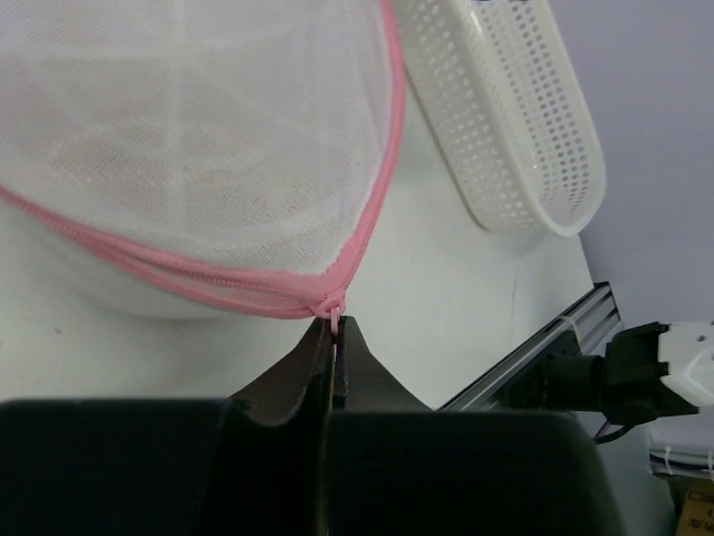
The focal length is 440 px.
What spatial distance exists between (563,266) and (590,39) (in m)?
0.343

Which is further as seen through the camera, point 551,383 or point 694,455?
point 694,455

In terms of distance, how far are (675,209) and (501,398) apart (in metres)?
0.418

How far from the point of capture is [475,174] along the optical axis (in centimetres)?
44.9

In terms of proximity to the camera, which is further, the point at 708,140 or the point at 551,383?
the point at 708,140

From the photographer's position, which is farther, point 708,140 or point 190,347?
point 708,140

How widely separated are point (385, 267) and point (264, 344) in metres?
0.137

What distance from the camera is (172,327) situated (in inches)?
10.29

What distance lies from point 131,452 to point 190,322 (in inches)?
9.98

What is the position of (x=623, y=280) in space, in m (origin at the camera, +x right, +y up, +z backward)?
(0.436, -0.016, -0.704)

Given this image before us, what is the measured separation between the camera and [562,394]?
0.487 m

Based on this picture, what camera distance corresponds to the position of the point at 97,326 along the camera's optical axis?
0.236 meters

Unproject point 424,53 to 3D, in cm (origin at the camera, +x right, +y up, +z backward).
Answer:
(6.8, 21.3, -42.5)

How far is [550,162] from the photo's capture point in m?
0.590

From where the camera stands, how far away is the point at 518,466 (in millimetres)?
31

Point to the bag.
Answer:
(201, 133)

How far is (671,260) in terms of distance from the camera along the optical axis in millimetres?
649

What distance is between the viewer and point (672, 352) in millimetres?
399
